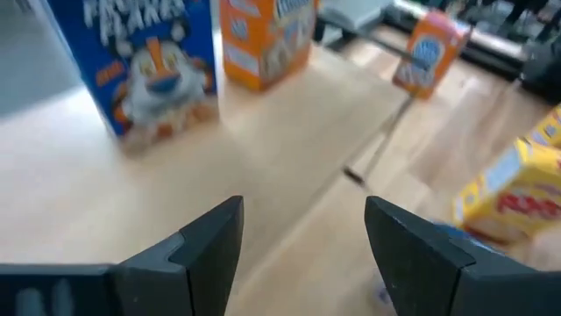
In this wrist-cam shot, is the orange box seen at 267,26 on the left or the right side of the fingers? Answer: left
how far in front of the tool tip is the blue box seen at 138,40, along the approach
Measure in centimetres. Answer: 5.7
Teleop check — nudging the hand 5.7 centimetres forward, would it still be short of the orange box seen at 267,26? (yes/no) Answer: Yes
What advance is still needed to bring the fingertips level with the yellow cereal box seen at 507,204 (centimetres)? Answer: 16.4
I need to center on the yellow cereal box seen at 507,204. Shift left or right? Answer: right
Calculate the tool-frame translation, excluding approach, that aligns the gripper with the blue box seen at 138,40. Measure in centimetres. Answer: 8.3 to the left / 6.3 up
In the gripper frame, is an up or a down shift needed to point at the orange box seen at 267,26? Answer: up
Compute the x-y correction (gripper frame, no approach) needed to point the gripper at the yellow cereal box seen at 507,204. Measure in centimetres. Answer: 22.4 to the right / 8.8 down
